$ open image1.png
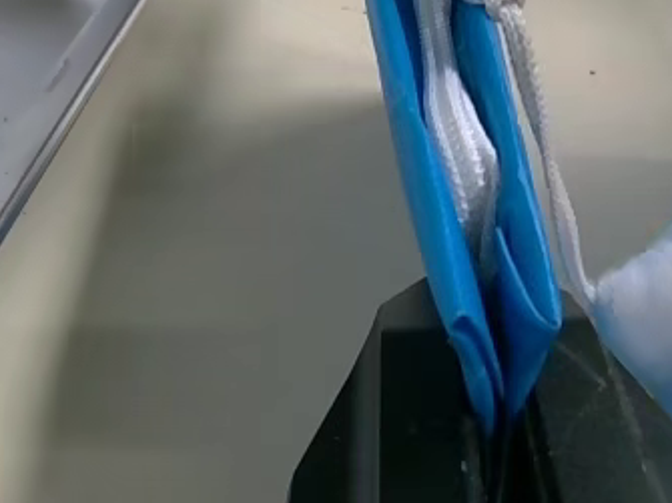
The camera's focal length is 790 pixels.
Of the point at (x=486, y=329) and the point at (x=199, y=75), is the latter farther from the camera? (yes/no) Yes.
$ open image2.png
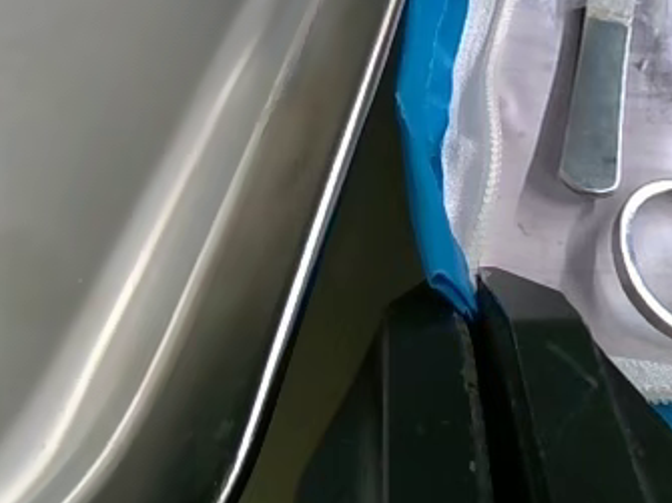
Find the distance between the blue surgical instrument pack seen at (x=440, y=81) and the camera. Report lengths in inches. 3.9 inches.
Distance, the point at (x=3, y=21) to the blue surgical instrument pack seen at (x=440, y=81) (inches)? 3.5 inches.
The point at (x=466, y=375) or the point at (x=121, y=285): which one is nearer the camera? The point at (x=466, y=375).
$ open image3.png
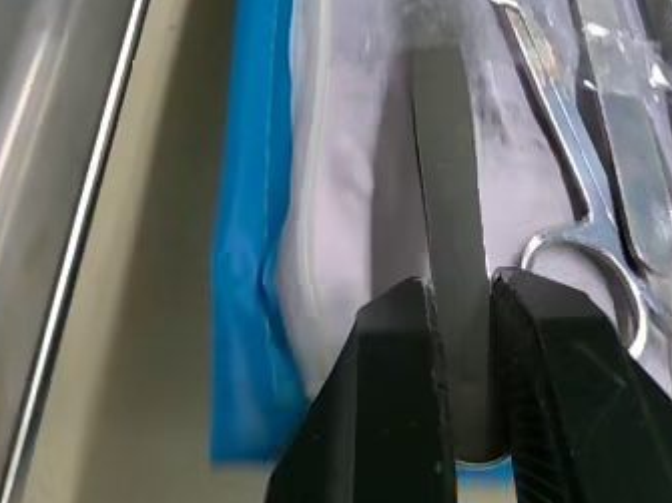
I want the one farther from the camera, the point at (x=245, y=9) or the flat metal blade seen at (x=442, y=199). The point at (x=245, y=9).
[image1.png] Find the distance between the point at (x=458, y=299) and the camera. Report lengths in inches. 2.8 inches.
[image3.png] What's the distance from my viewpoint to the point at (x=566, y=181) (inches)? 5.6 inches.
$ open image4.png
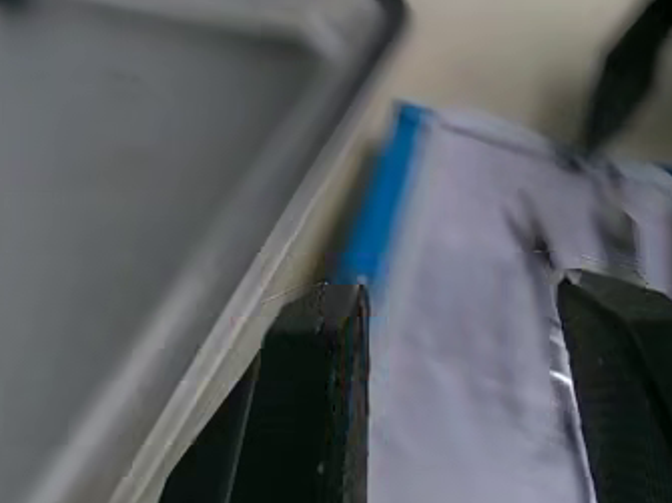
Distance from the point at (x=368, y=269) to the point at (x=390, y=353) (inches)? 0.9 inches.
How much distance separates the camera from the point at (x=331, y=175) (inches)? 9.7 inches.
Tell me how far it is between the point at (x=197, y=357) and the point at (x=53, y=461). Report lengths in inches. 1.6 inches.
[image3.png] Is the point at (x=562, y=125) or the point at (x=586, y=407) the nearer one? The point at (x=586, y=407).
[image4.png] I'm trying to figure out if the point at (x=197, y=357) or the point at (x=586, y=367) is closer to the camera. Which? The point at (x=586, y=367).
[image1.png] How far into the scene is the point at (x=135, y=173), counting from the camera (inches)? 8.3 inches.
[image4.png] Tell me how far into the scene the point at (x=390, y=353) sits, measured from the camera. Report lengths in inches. 7.8 inches.
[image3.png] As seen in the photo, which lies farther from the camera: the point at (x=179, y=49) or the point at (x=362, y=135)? The point at (x=179, y=49).
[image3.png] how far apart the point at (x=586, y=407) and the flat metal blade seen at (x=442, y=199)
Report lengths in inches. 2.0 inches.
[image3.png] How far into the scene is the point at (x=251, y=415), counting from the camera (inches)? 4.6 inches.
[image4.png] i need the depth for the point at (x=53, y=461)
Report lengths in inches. 7.2 inches.
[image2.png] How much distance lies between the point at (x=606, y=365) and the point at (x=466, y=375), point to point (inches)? 0.5 inches.
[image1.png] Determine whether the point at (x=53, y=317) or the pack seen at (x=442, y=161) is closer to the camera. The pack seen at (x=442, y=161).
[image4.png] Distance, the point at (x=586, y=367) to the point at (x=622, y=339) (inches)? 0.5 inches.
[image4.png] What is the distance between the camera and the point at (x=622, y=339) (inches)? 3.0 inches.
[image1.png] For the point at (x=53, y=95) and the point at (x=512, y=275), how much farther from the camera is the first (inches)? 5.5 inches.
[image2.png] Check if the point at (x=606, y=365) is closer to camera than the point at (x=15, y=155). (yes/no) Yes.
